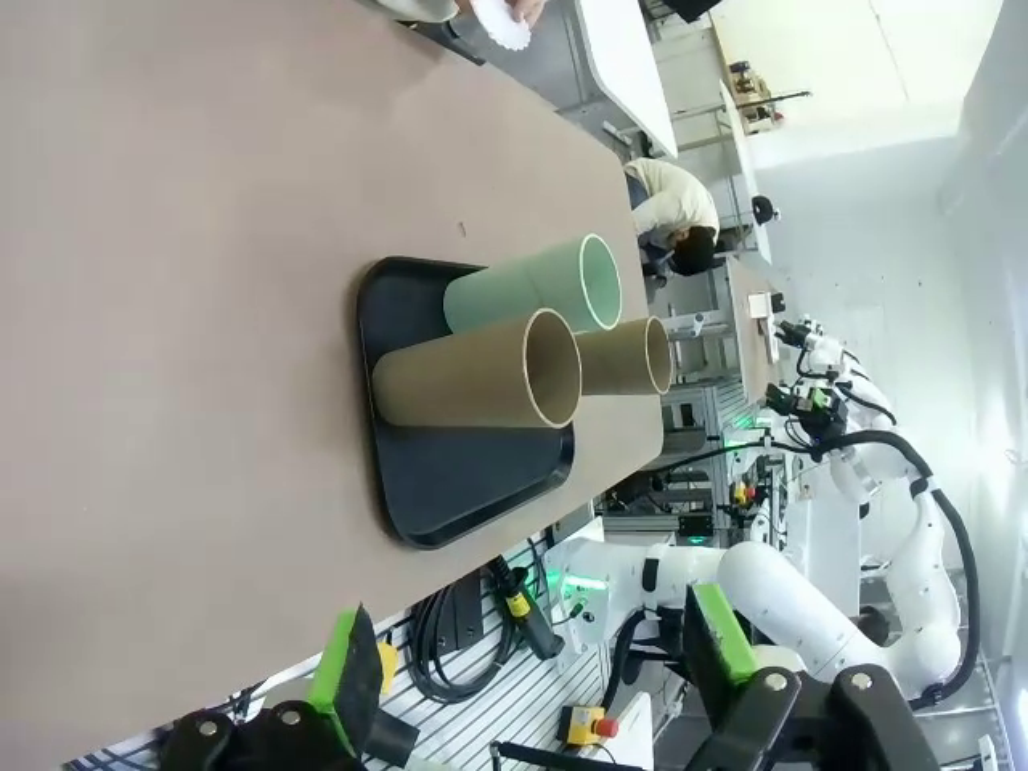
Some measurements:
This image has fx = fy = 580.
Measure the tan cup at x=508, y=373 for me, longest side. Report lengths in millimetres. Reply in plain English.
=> In the real world, the longest dimension of the tan cup at x=508, y=373 is about 169 mm.
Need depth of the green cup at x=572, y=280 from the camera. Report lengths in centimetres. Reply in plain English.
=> The green cup at x=572, y=280 sits 48.0 cm from the camera.
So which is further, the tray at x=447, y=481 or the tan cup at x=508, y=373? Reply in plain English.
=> For the tray at x=447, y=481 versus the tan cup at x=508, y=373, the deeper object is the tray.
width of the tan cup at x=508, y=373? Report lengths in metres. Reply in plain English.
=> A gripper closing on the tan cup at x=508, y=373 needs an opening of about 0.071 m.
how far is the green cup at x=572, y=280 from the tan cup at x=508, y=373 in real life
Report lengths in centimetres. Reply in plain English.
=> The vector from the tan cup at x=508, y=373 to the green cup at x=572, y=280 has a length of 13.2 cm.
